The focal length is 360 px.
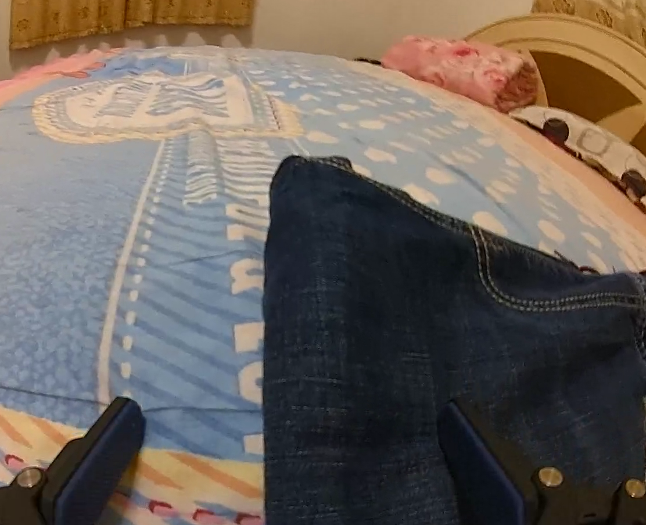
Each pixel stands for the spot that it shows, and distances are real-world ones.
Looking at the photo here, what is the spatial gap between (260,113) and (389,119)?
0.181m

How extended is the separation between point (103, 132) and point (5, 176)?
0.362 ft

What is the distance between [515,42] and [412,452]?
175.7 centimetres

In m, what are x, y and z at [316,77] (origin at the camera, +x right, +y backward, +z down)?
(-0.006, -0.648, -0.374)

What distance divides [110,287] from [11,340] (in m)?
0.053

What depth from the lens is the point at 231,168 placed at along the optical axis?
250 mm

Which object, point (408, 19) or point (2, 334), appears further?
point (408, 19)

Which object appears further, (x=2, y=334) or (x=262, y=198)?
(x=262, y=198)

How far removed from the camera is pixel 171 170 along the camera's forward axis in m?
0.233

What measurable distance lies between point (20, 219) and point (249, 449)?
19.9cm

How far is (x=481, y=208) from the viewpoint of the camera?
27.9 cm

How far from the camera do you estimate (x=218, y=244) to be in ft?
0.562

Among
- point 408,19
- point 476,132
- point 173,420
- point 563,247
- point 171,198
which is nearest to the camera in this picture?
point 173,420

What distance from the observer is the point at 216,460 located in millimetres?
92

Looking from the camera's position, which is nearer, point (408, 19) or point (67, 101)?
point (67, 101)

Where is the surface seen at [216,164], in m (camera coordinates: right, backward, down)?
(-0.077, -0.250, -0.074)

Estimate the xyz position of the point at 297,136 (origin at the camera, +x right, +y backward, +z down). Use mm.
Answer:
(-23, -328, -122)

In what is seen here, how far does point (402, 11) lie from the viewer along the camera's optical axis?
1922 mm

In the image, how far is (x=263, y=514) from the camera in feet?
0.266

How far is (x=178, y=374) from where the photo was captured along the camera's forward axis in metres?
0.112

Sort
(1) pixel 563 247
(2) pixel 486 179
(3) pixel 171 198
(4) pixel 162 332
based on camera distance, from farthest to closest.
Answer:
(2) pixel 486 179 → (1) pixel 563 247 → (3) pixel 171 198 → (4) pixel 162 332

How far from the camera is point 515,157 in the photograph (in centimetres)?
49.9

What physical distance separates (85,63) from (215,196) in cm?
79.5
